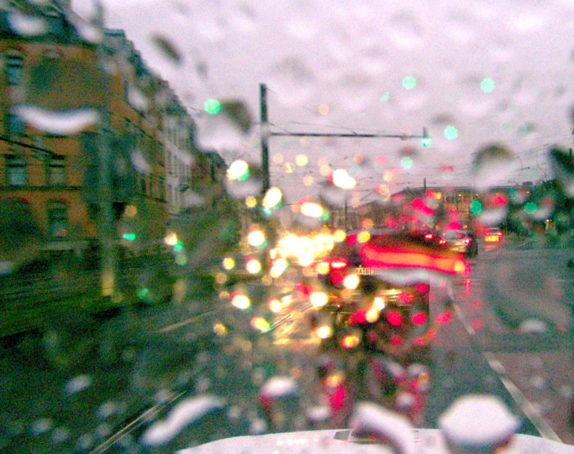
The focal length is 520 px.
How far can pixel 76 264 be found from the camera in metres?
38.5

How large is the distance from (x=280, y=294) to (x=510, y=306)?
5.02 metres

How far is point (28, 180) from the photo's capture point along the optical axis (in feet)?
125

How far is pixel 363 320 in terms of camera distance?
7610mm

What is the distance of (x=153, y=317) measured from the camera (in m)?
10.1

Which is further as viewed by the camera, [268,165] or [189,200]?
[189,200]

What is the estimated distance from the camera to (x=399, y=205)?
7676 mm

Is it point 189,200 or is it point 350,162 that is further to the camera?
point 189,200

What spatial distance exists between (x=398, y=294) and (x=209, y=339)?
279 cm

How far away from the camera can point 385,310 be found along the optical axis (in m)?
7.54

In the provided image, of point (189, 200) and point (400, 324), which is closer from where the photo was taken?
point (400, 324)

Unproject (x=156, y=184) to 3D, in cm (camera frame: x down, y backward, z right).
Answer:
(-387, -5138, -1169)

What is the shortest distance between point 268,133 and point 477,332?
17.3m

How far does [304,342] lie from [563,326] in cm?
412

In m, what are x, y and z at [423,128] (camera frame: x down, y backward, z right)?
(-4.61, -23.90, 6.59)

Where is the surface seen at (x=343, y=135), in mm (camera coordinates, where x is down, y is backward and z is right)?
(-4147, -23709, 2751)

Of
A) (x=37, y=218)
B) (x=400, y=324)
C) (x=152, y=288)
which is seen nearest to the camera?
(x=400, y=324)

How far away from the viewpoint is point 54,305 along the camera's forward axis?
34.0ft

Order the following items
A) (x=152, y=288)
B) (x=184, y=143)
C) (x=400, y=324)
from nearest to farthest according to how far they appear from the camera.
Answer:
(x=400, y=324)
(x=152, y=288)
(x=184, y=143)

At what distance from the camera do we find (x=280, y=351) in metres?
7.61

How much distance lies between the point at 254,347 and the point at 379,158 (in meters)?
3.23

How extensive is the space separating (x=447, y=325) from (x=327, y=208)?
8.06 ft

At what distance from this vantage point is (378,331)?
24.7ft
